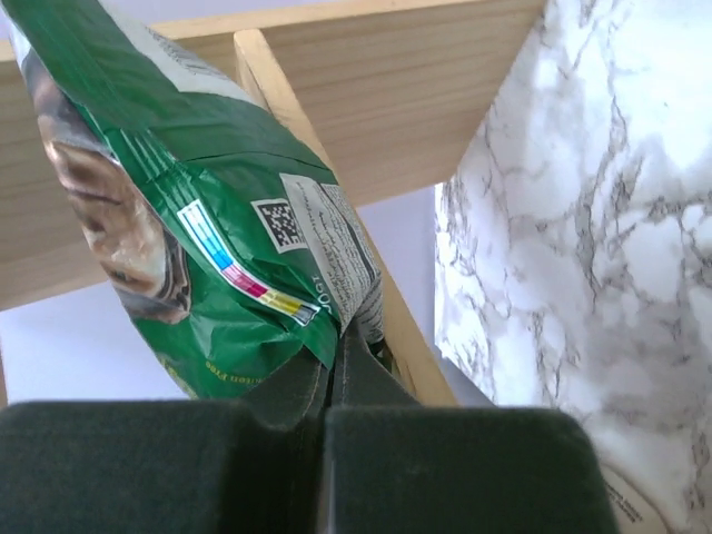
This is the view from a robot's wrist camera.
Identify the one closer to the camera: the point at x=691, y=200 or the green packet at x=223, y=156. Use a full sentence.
Between the green packet at x=223, y=156 and the point at x=691, y=200, the nearer to the camera turns out to be the green packet at x=223, y=156.
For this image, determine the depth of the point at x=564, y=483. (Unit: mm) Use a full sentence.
Measured from the camera, the point at x=564, y=483 is 30 mm away.
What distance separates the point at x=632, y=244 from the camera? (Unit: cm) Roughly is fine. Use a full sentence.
In camera coordinates, the point at x=632, y=244 has a depth of 29 cm.
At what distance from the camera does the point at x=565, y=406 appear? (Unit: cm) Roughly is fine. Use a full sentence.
In camera coordinates, the point at x=565, y=406 has a depth of 41 cm.
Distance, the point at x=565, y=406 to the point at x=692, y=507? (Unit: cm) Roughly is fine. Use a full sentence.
The distance from the point at x=565, y=406 to the point at x=692, y=507 is 11 cm.
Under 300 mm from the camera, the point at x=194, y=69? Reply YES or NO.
YES.
